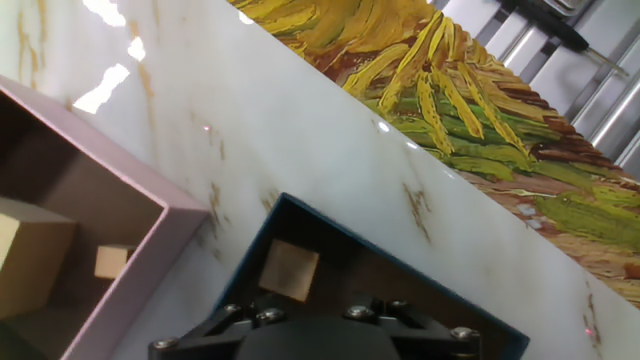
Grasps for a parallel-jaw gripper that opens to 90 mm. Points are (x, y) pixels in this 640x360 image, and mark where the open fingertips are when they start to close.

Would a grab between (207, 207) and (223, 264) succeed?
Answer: No

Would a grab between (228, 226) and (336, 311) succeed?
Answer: Yes

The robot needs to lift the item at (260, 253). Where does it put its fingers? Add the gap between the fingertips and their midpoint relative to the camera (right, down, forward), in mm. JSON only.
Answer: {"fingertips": [[250, 222], [334, 279]], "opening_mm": 67, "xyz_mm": [-20, 49, 298]}

